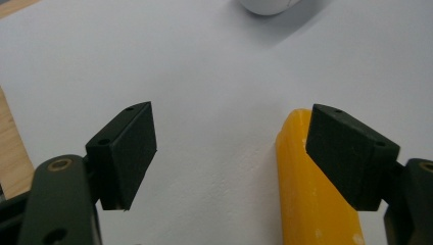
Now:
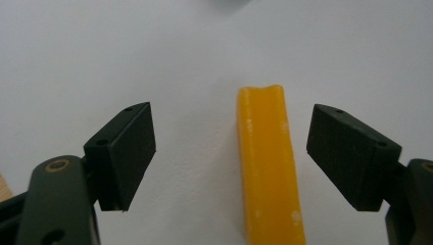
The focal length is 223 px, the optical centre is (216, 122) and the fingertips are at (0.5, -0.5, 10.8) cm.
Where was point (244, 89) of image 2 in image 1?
[298, 110]
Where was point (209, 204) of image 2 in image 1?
[247, 226]
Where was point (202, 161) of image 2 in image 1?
[240, 181]
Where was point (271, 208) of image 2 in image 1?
[331, 229]
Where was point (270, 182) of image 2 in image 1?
[328, 201]
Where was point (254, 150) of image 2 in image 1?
[311, 168]
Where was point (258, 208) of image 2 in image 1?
[318, 228]
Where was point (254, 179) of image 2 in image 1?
[312, 197]
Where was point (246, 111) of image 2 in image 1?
[301, 131]
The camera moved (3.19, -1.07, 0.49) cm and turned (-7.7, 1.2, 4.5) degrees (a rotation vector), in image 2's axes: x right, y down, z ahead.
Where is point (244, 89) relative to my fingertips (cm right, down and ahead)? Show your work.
Match in image 1: (298, 110)
Lens distortion: small
Without the rotation = (298, 110) rotated by (7.7, -1.2, -4.5) degrees = (292, 73)
Shift in x = 292 - 244 = 48 px
Pixels from centre = 292 - 216 = 76 px
Depth = (focal length * move right - pixels from centre * move ahead) / shift = (223 * 3.19 - 76 * 0.49) / 48 = (711.37 - 37.24) / 48 = 674.13 / 48 = 14.0 cm
Right of the camera = (x - centre x) * depth / focal length = (244 - 216) * 14.0 / 223 = 1.8 cm
Down from the camera = (y - centre y) * depth / focal length = (89 - 122) * 14.0 / 223 = -2.1 cm
From the fingertips = (right, down, depth) - fingertips = (1.8, -2.1, 14.0) - (0.5, -0.5, 10.8) = (1.3, -1.6, 3.2) cm
Would closing now pinch that exact spot? no
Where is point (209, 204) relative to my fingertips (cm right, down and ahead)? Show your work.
Match in image 1: (247, 226)
Lens distortion: small
Without the rotation = (247, 226) rotated by (7.7, -1.2, -4.5) degrees = (247, 189)
Shift in x = 247 - 209 = 38 px
Pixels from centre = 247 - 216 = 31 px
Depth = (focal length * move right - pixels from centre * move ahead) / shift = (223 * 3.19 - 31 * 0.49) / 38 = (711.37 - 15.19) / 38 = 696.18 / 38 = 18.3 cm
Right of the camera = (x - centre x) * depth / focal length = (209 - 216) * 18.3 / 223 = -0.6 cm
Down from the camera = (y - centre y) * depth / focal length = (204 - 122) * 18.3 / 223 = 6.7 cm
From the fingertips = (right, down, depth) - fingertips = (-0.6, 6.7, 18.3) - (0.5, -0.5, 10.8) = (-1.1, 7.2, 7.5) cm
Would closing now pinch that exact spot? no
